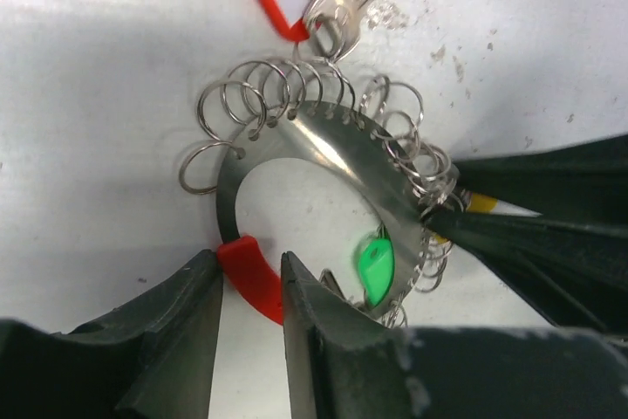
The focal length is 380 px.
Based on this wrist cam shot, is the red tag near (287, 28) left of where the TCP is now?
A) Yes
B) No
B) No
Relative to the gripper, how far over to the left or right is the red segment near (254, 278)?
2 millimetres right.
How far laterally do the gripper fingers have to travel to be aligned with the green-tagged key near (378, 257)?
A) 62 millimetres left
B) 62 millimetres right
B) 62 millimetres right
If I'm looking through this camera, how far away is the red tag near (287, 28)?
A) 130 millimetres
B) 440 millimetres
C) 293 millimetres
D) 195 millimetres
A) 130 millimetres
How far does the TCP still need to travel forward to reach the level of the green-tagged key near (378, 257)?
20 millimetres.
